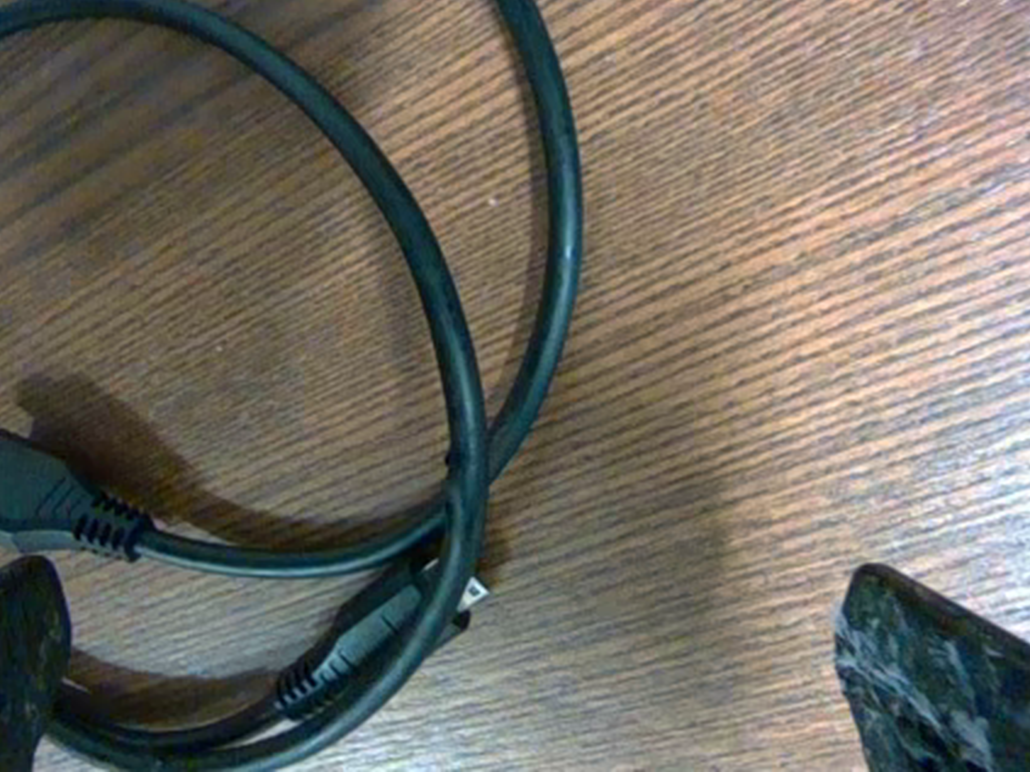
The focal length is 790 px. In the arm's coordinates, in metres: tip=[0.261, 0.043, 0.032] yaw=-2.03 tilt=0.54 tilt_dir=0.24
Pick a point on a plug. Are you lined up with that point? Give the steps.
Plug: pixel (8, 493)
Spot straight below the gripper: (544, 528)
Offset right in the picture ≈ -0.110 m
Offset up in the picture ≈ -0.002 m
Picture right, in the arm's axes = (cos(yaw), sin(yaw)) = (cos(-2.03), sin(-2.03)) = (-0.443, -0.896)
Picture up, in the arm's axes = (-sin(yaw), cos(yaw)) = (0.896, -0.443)
Move = offset right × picture right + offset up × picture up = -0.110 × (-0.443, -0.896) + (-0.002) × (0.896, -0.443) = (0.047, 0.099) m
Target = tip + move = (0.261, 0.043) + (0.047, 0.099) = (0.308, 0.142) m
Length of the move = √(0.047² + 0.099²) = 0.110 m
Lined up (within 0.02 m)? 0.110 ≥ 0.02, so no
